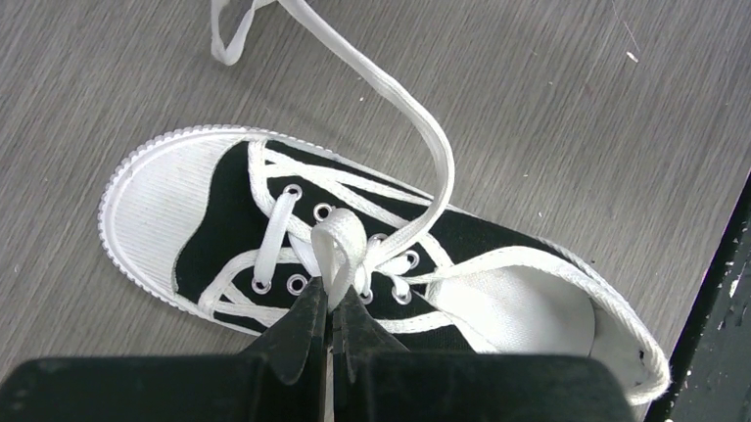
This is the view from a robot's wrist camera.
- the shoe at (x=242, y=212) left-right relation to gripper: left
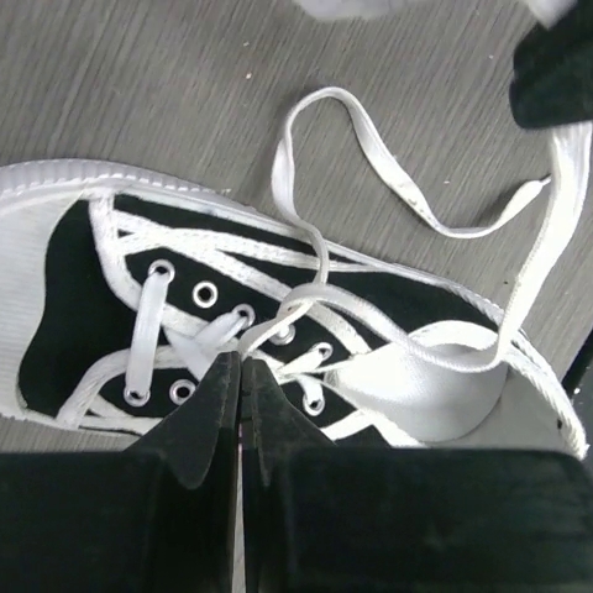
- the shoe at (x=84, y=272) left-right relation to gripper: left
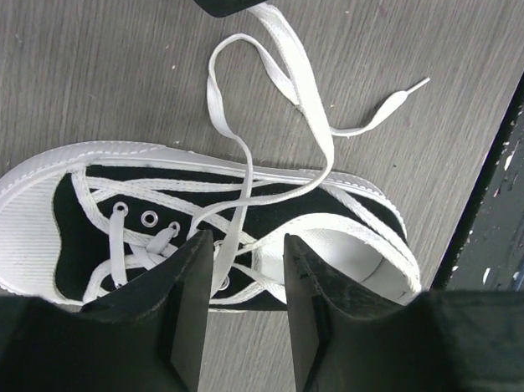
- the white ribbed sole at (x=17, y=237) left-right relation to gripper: left
